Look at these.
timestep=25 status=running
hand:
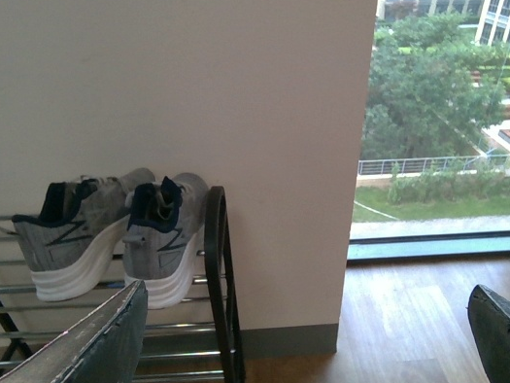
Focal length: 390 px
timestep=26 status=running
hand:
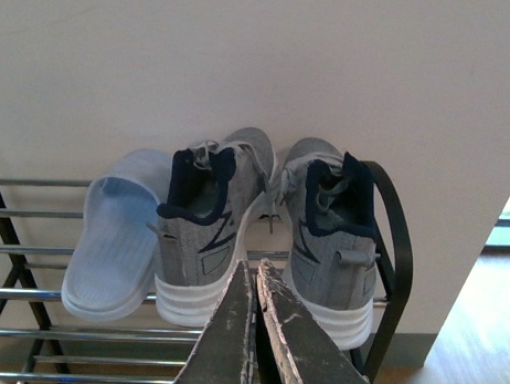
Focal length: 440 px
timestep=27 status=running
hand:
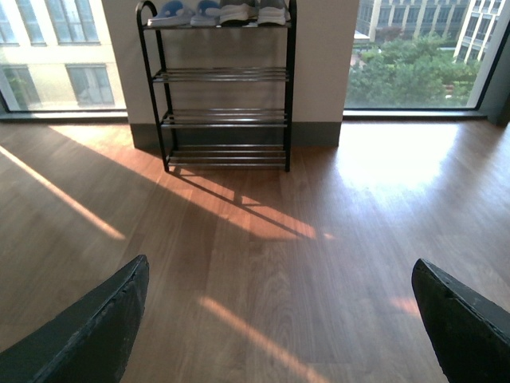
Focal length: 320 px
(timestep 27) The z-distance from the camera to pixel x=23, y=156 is 128 cm.
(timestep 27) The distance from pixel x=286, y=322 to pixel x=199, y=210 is 45 cm.
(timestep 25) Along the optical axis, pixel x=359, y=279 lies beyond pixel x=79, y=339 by 113 cm.
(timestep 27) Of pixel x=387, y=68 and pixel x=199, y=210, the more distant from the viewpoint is pixel x=387, y=68.
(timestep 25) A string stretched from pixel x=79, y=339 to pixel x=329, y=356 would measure 101 cm.
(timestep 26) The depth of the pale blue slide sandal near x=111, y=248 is 43 cm.
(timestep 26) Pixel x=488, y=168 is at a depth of 60 cm.
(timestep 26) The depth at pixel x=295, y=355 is 7 cm.
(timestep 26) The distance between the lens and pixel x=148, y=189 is 45 cm.
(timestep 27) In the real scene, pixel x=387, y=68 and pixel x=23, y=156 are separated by 170 cm, point to point.
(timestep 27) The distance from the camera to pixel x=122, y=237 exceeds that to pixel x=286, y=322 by 21 cm.
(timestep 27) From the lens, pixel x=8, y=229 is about 91 cm away.
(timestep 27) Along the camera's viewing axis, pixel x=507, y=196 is 105 cm out.
